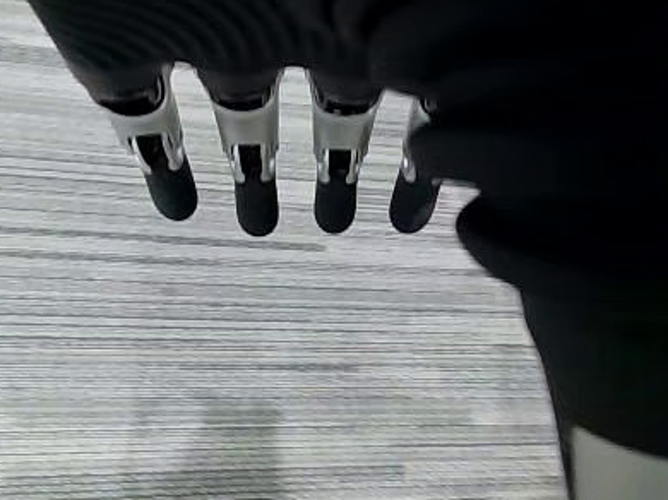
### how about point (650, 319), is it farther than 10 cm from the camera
no

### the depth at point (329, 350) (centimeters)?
about 62.4 cm

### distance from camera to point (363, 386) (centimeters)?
about 61.1 cm

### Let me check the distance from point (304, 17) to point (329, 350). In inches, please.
about 22.4 in

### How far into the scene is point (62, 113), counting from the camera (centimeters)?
about 70.0 cm

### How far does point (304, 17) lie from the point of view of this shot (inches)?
about 2.9 in

